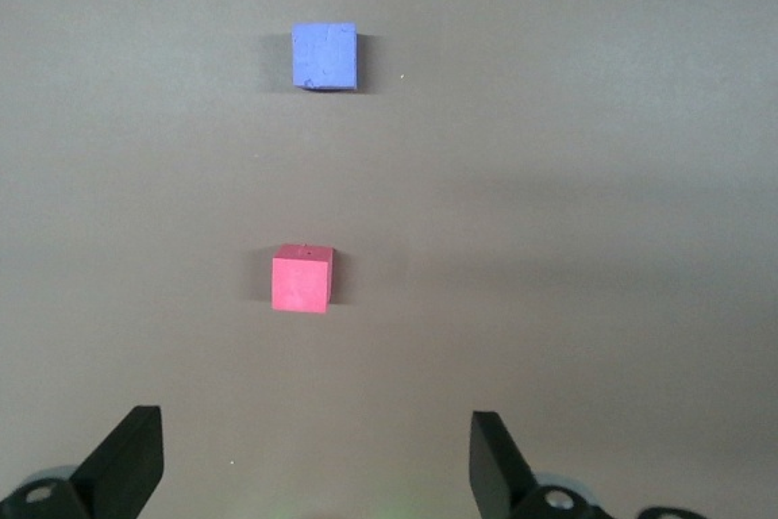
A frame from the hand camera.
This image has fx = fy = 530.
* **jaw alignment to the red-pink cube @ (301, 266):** Left 4.2 centimetres; up 0.1 centimetres.
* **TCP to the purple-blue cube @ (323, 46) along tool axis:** 36.4 centimetres.
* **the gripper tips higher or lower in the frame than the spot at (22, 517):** Higher.
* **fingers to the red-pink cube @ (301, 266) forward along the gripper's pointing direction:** 40.0 centimetres.
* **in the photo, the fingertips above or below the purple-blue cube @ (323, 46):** Below.
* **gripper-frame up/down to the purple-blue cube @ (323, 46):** Up 22.1 centimetres.
